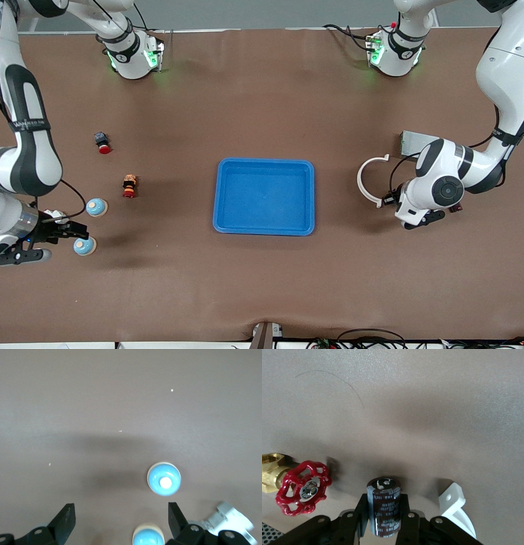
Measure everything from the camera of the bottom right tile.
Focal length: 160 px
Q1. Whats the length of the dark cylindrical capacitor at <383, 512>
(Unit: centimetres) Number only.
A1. 5.1

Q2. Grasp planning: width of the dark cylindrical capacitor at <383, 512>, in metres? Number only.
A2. 0.027

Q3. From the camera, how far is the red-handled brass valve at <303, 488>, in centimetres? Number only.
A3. 13.4

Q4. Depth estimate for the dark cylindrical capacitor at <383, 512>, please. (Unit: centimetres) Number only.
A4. 13.0

